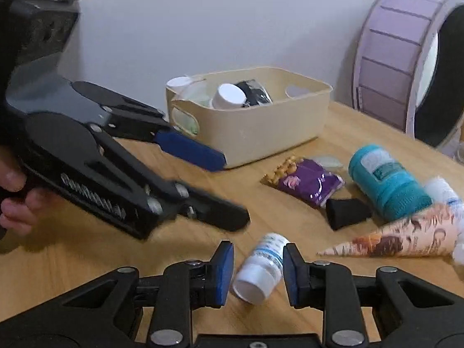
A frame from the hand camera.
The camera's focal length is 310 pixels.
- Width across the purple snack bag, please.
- roughly 66 mm
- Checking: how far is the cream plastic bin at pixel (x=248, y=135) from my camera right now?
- roughly 323 mm
